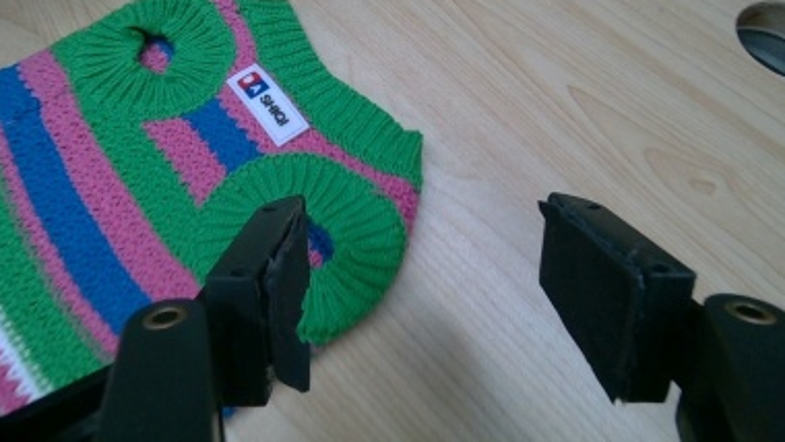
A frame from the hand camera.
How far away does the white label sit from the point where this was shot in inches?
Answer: 6.9 inches
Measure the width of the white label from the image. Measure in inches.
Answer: 0.5 inches
